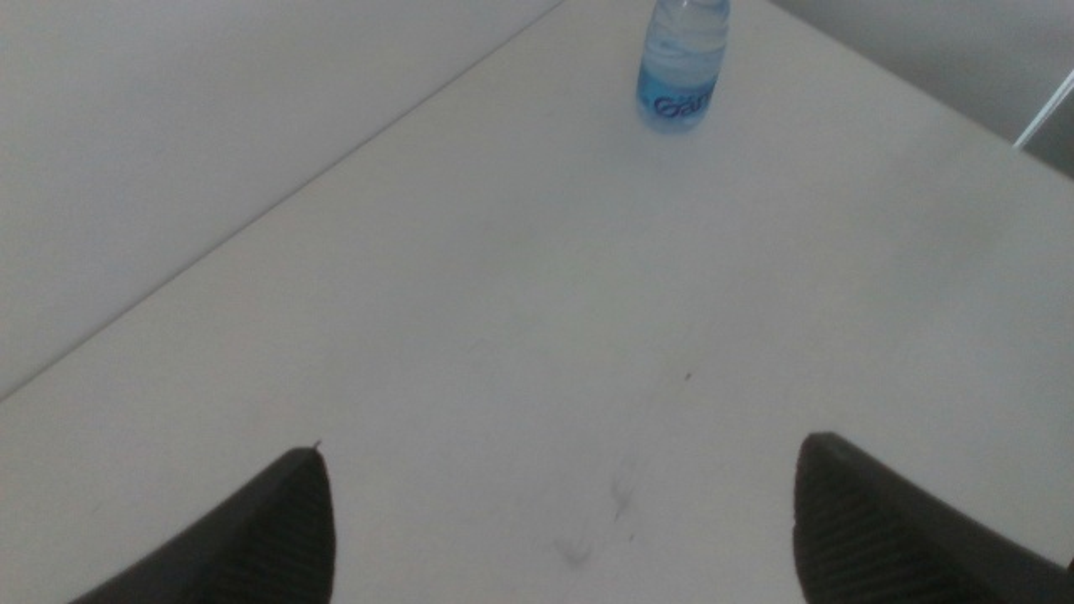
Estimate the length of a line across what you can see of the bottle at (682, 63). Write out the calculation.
True size ≈ 6.0 cm
Endpoints: (644, 56), (718, 70)
Size in pixels = √((718 - 644)² + (70 - 56)²) = 75 px
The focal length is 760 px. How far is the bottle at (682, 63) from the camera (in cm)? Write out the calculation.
Depth = focal length · true size / size in pixels = 760 · 6.0 / 75 = 60.8 cm
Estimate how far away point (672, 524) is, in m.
0.504
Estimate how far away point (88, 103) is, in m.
0.461
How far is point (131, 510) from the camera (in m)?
0.516
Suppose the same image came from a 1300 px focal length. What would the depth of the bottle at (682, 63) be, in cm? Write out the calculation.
Depth = focal length · true size / size in pixels = 1300 · 6.0 / 75 = 104.0 cm
